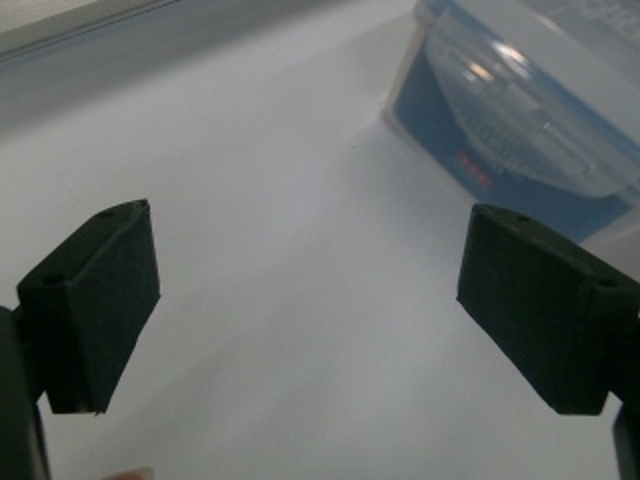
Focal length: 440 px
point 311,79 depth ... 9in
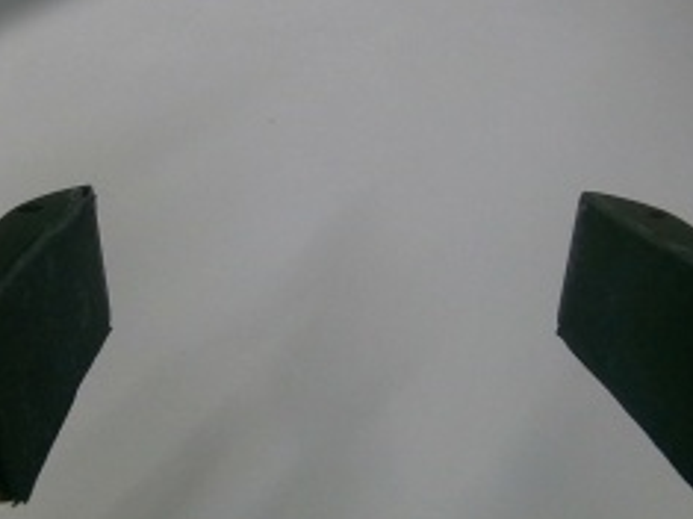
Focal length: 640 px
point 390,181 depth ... 8in
